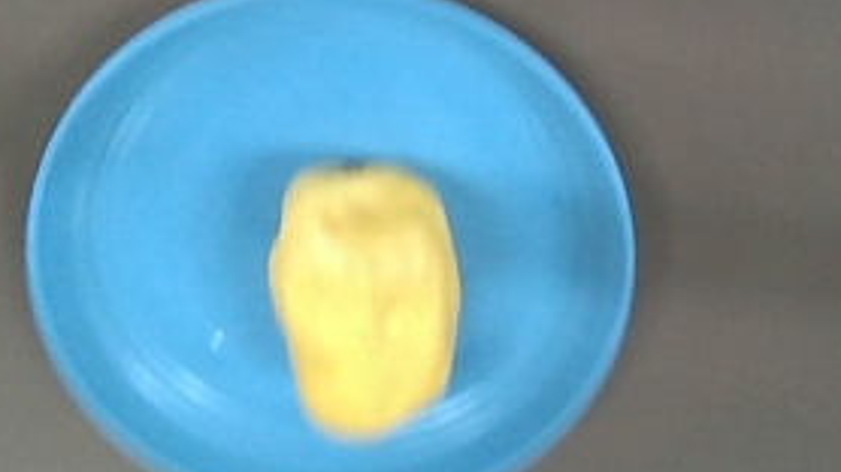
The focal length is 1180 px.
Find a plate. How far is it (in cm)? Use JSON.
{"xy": [267, 80], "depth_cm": 38.1}
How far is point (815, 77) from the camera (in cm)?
38.8
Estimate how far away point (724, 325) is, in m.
0.419
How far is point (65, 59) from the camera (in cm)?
38.1
